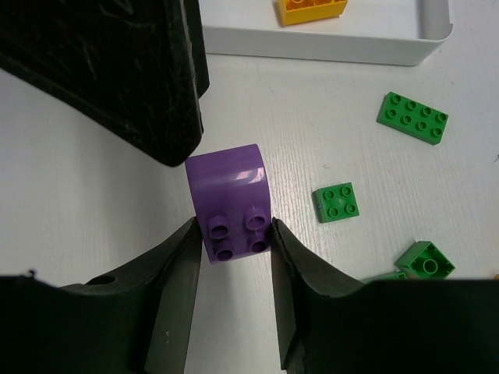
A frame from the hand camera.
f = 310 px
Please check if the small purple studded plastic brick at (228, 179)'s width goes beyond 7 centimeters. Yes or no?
No

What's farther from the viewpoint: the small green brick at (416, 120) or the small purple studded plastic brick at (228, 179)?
small green brick

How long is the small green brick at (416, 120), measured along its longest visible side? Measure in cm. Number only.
6.4

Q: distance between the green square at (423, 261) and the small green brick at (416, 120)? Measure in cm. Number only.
13.6

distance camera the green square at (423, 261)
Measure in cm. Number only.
26.9

